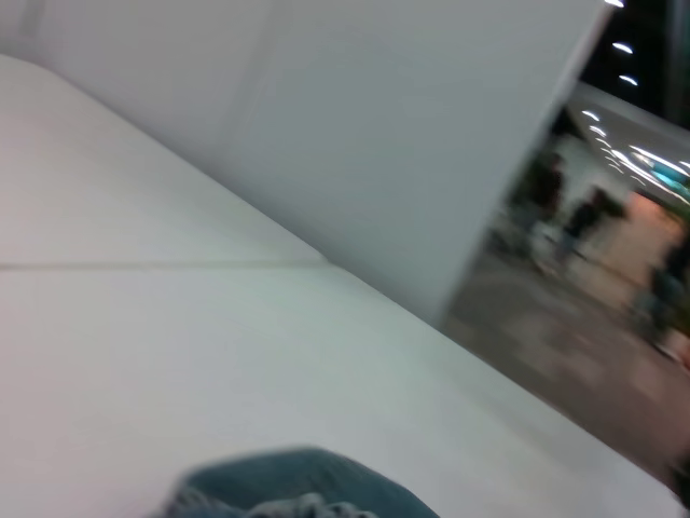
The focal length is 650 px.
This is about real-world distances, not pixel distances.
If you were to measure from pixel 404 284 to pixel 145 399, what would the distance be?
520mm

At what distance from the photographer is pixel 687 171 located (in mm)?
5181

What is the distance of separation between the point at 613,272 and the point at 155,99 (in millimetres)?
4728

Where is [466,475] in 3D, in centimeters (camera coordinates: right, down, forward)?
(9.0, 14.9, 46.4)

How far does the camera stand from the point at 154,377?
1.256 ft

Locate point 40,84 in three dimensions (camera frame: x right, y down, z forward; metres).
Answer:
(-0.416, -0.249, 0.928)

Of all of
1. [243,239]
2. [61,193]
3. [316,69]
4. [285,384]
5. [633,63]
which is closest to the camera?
[285,384]

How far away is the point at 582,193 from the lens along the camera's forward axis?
16.781 ft

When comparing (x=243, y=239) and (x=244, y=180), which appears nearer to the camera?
(x=243, y=239)

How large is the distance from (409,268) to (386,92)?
8.90 inches

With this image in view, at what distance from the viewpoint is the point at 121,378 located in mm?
365

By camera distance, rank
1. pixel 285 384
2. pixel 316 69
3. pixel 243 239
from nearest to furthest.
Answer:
pixel 285 384 → pixel 243 239 → pixel 316 69

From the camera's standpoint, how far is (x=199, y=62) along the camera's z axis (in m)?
0.941

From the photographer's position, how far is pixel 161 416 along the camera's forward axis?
350mm

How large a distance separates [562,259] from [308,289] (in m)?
4.845

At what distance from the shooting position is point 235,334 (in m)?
0.489

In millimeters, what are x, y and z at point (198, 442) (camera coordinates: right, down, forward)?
(-73, 94, 345)

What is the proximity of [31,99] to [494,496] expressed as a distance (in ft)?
2.345

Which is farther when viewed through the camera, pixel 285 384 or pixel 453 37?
pixel 453 37

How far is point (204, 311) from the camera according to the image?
0.499m

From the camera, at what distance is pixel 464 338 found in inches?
123.89

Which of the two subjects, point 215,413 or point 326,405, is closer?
point 215,413

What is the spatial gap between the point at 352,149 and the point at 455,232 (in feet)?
0.573
